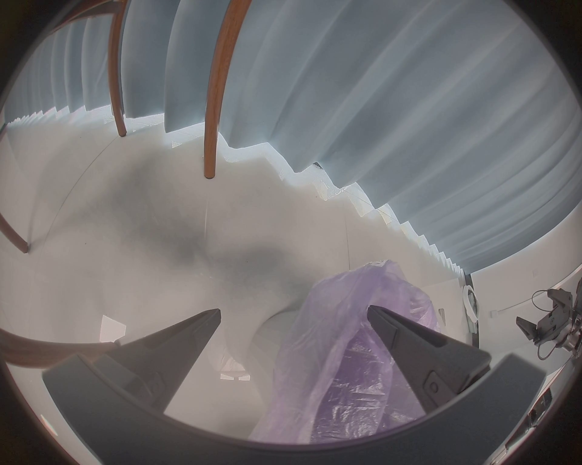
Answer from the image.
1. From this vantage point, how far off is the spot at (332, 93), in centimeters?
Maybe 26 centimeters.
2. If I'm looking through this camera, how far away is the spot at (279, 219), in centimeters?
The camera is 41 centimeters from the spot at (279, 219).
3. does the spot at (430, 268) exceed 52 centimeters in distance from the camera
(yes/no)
yes
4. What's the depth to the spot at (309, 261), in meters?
0.40 meters from the camera.
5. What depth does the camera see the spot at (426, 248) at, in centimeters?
About 81 centimeters from the camera.
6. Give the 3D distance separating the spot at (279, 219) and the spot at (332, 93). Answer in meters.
0.33 meters
